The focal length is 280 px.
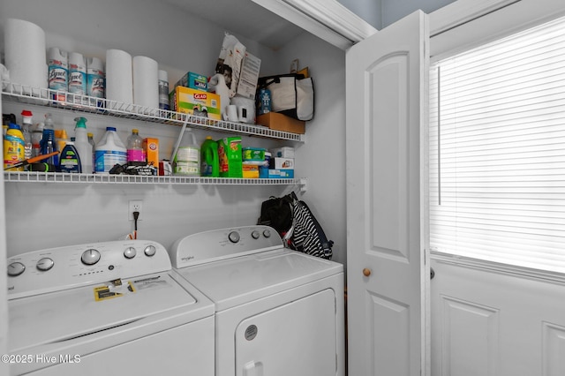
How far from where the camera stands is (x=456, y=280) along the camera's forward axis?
5.02 feet

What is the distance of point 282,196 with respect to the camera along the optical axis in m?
2.47

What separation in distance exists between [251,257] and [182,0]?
5.92 ft

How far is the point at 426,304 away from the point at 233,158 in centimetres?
141

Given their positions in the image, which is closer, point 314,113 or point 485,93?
point 485,93

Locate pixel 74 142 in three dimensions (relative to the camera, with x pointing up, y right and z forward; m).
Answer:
(0.24, -1.11, 1.48)

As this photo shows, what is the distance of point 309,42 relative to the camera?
2.24 m

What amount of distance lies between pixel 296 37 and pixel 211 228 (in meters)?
1.71

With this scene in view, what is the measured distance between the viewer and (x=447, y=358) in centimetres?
156

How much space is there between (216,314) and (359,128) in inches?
47.2

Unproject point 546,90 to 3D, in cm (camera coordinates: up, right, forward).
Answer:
(43, 118, 124)

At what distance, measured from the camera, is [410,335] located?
54.4 inches

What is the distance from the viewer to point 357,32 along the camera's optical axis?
5.08ft

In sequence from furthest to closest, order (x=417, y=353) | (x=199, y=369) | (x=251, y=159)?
(x=251, y=159) → (x=417, y=353) → (x=199, y=369)

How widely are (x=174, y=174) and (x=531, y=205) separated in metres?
1.92

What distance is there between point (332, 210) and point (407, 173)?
81cm

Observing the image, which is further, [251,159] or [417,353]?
[251,159]

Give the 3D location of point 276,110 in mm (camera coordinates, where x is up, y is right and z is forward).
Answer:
(593, -44, 2135)

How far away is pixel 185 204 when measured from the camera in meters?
1.97

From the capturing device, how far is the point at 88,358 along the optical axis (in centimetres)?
90

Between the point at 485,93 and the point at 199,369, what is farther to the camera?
the point at 485,93

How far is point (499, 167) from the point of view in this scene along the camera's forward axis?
1.38 metres

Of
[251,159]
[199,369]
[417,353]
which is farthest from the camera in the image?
[251,159]
